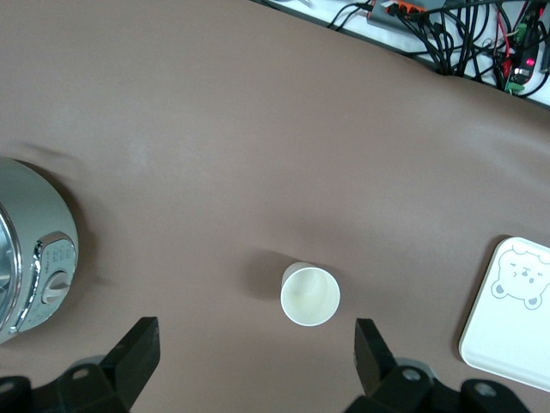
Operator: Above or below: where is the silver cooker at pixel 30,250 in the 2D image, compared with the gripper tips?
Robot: Above.
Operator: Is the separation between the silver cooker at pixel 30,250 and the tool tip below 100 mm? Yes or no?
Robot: No.
